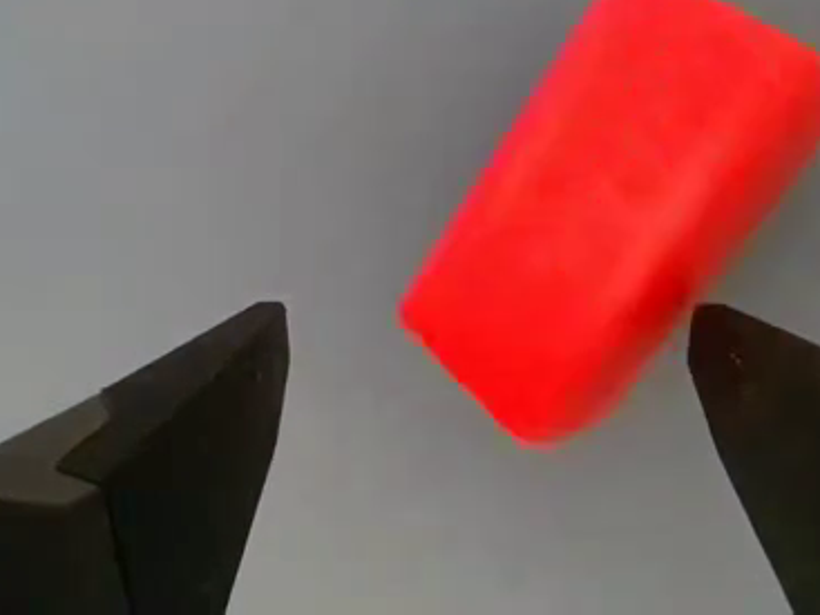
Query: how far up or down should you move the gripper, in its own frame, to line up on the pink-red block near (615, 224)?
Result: Up: 2.0 cm.
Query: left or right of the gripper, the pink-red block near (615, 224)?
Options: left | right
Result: right
